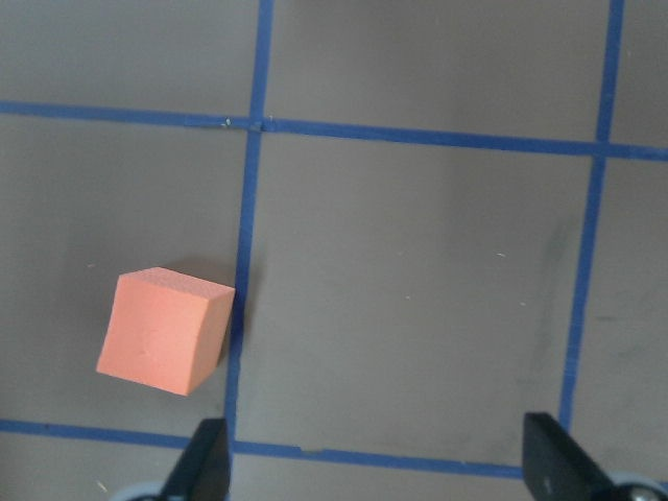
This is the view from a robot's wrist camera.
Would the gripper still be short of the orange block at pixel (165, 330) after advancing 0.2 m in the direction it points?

No

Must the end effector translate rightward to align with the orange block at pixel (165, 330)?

No

